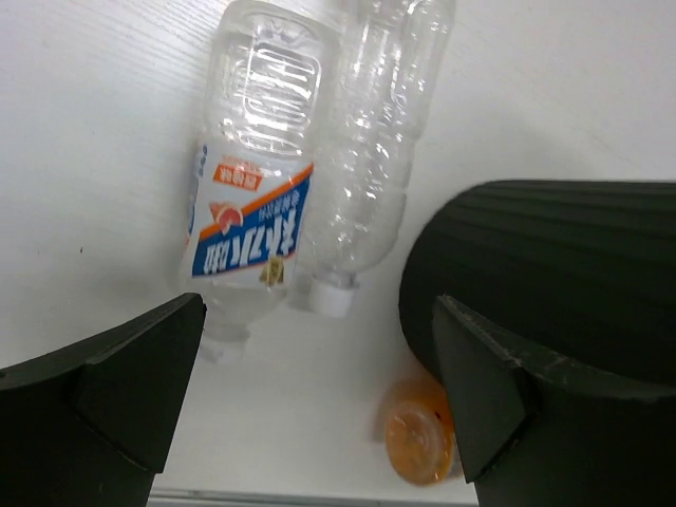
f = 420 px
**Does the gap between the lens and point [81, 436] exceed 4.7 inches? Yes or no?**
no

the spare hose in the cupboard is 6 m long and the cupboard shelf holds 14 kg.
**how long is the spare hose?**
the spare hose is 6 m long.

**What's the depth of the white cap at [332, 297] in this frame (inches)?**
approximately 10.5 inches

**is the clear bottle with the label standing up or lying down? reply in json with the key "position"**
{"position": "lying down"}

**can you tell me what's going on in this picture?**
two clear plastic bottles are lying side by side on a pale surface, one of them with a colourful label. an orange, round-ended object is partly hidden near the bottom, and a dark ridged shape fills the right side. black gripper fingers poke in from the lower corners.

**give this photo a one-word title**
bottles

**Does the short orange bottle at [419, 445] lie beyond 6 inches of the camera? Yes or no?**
yes

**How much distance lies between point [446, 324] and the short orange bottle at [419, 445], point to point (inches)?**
approximately 8.7 inches

